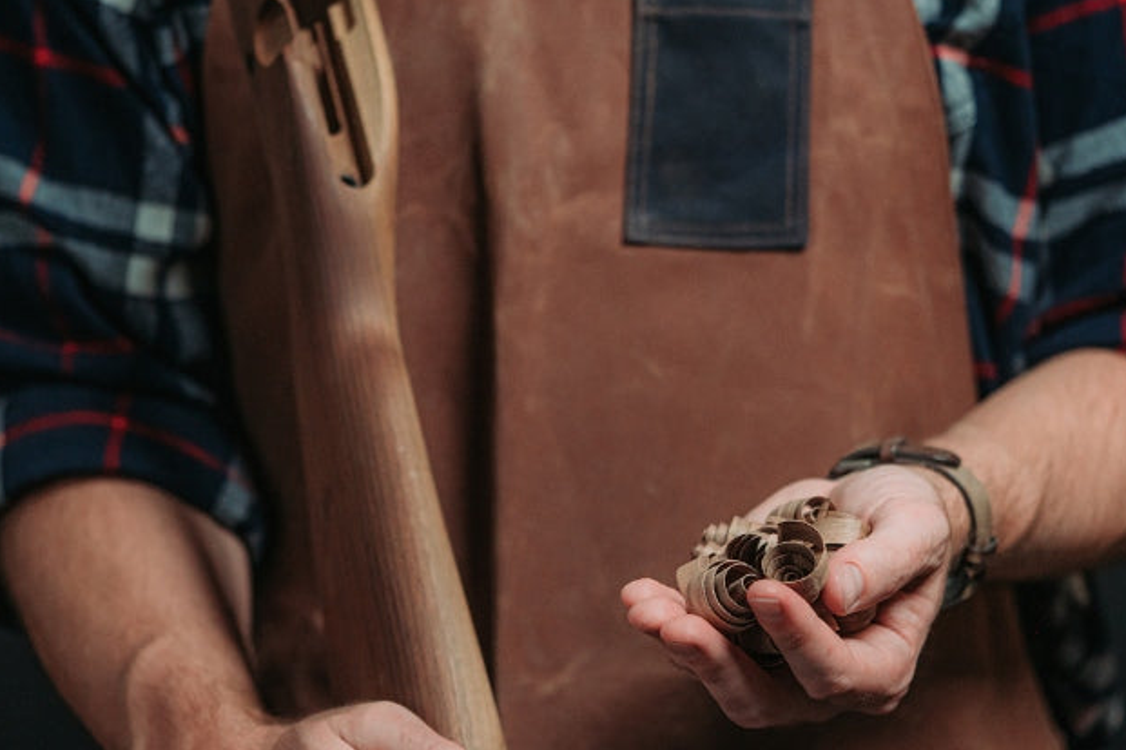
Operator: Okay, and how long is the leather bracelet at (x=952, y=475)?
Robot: 0.07m
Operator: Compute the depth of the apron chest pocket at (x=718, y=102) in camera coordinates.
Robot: 1.32m
